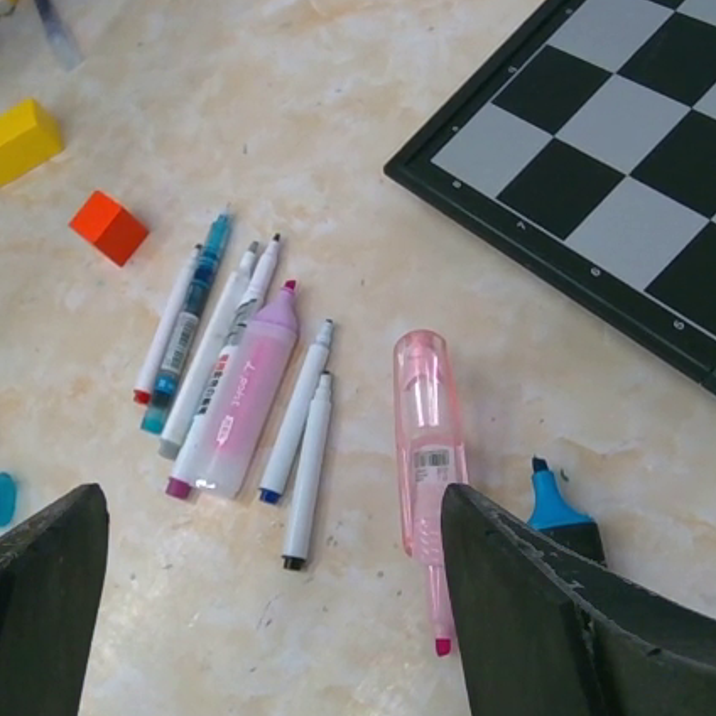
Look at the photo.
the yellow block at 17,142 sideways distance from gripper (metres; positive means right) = -0.16
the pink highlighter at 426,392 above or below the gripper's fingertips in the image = above
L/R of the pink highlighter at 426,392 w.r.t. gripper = right
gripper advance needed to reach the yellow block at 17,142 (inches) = 12
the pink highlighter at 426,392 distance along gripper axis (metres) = 0.10
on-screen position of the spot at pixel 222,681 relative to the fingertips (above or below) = below
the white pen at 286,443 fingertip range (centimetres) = 16
